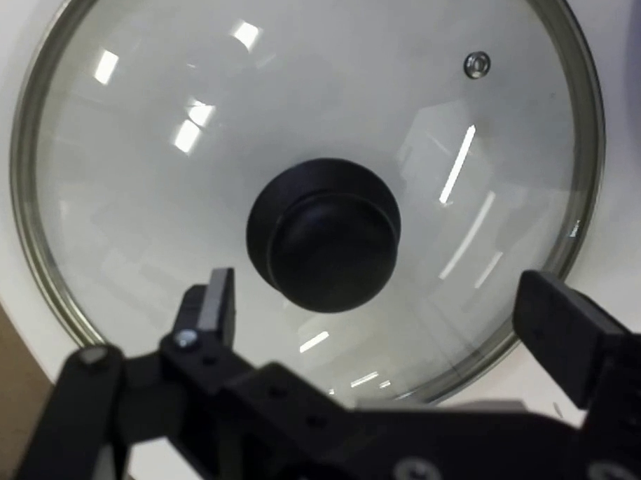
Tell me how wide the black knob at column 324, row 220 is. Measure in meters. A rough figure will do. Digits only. 0.06
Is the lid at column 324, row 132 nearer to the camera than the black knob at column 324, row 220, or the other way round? black knob
